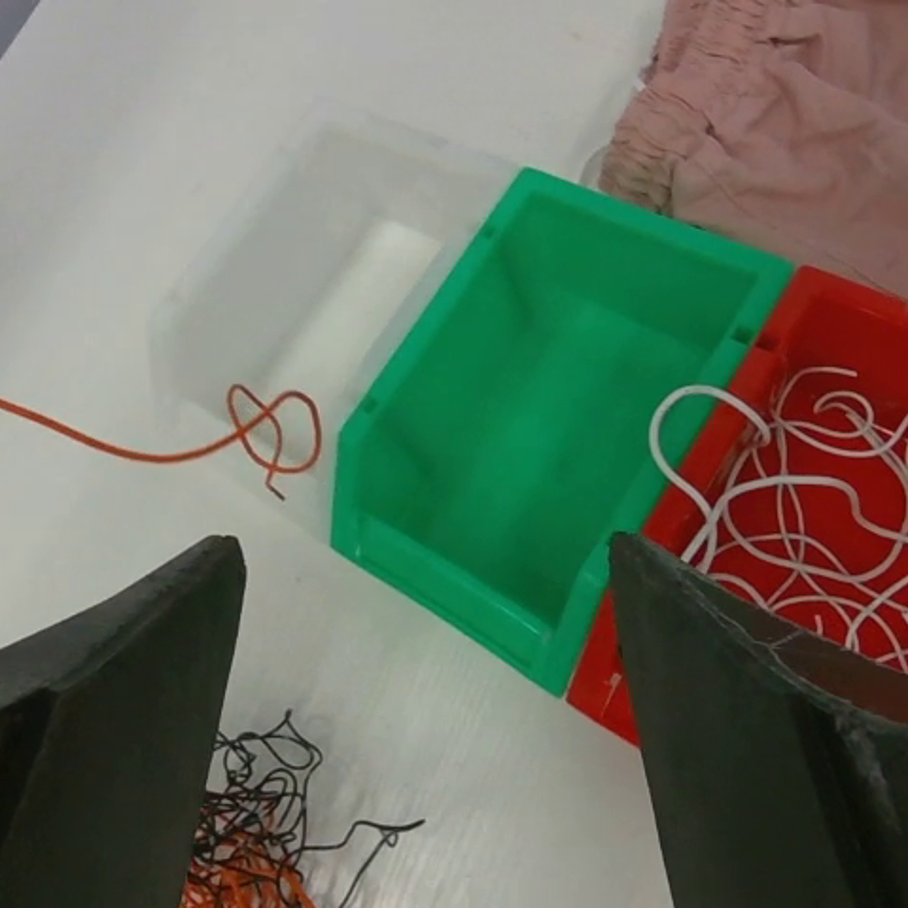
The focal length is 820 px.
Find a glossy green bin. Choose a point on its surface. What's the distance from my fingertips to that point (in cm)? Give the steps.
Where the fingertips would meet: at (420, 549), depth ≈ 15.0 cm
Glossy green bin: at (596, 307), depth ≈ 40.0 cm
Ahead = object depth − fingertip depth = 40.0 − 15.0 = 25.0 cm
Right of the fingertips ≈ 8.3 cm
Down from the fingertips ≈ -9.0 cm
Distance = √(ahead² + right² + down²) = √(25.0² + 8.3² + (-9.0)²) = 27.8 cm
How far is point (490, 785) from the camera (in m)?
0.339
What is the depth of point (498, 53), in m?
0.481
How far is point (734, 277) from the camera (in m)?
0.315
